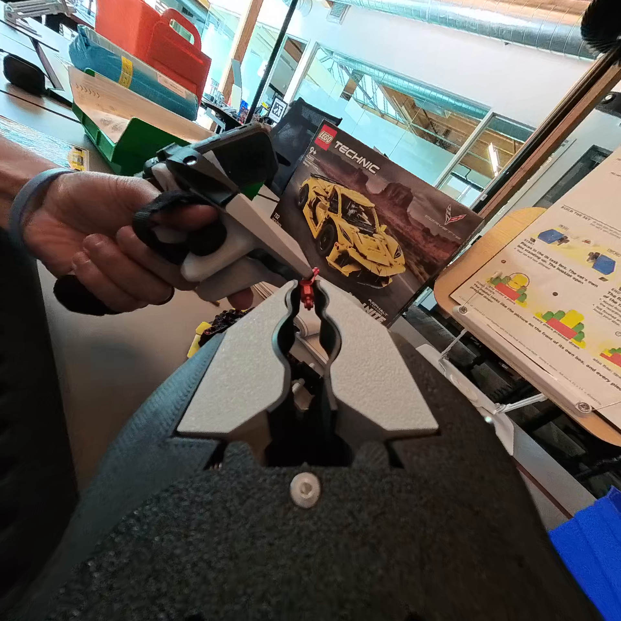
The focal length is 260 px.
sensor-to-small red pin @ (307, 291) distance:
0.138 meters
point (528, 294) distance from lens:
0.418 meters
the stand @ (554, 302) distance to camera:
0.401 meters
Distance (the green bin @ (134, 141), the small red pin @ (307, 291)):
0.446 meters
